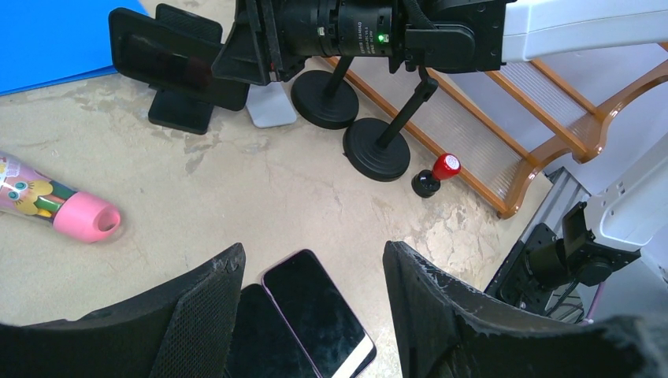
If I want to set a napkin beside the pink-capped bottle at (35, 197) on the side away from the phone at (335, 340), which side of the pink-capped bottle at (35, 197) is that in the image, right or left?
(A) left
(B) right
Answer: (A) left
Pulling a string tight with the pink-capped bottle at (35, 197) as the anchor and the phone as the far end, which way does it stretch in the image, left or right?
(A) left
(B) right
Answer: (B) right
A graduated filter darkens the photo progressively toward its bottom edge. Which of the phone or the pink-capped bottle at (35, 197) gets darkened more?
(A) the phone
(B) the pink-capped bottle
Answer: (A) the phone
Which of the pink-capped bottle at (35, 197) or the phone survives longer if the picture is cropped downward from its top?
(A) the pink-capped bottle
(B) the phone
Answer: (B) the phone
